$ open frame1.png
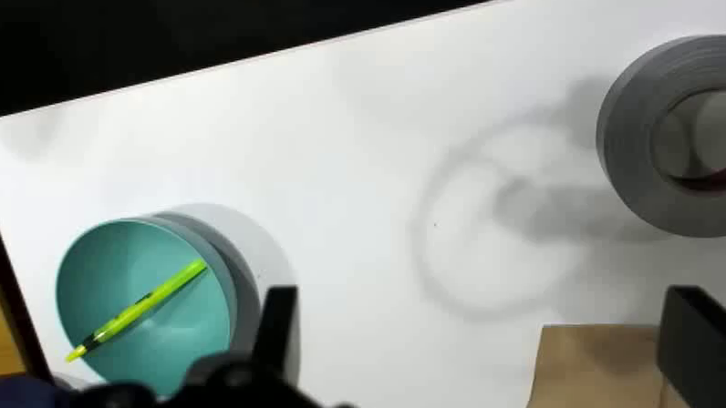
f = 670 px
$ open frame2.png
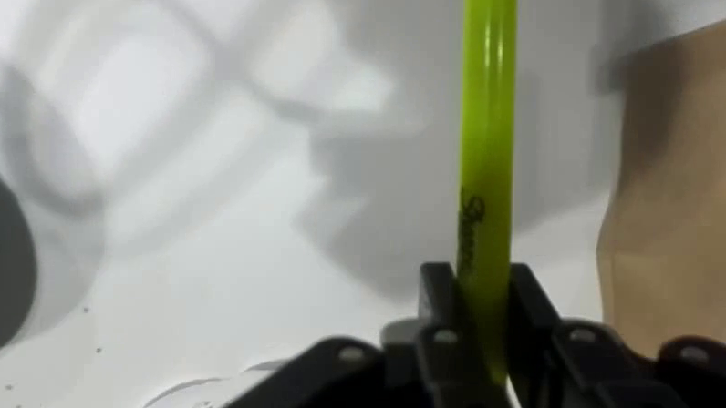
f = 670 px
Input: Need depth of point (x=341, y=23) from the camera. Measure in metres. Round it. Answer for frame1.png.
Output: About 1.38 m.
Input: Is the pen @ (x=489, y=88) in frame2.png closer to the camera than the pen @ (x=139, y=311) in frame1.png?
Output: Yes.
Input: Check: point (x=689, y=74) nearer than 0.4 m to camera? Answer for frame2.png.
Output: Yes.
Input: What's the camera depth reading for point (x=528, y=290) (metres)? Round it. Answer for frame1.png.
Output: About 0.59 m.
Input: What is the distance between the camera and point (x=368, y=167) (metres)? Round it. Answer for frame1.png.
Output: About 0.59 m.
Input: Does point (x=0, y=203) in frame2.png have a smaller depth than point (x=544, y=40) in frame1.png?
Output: Yes.
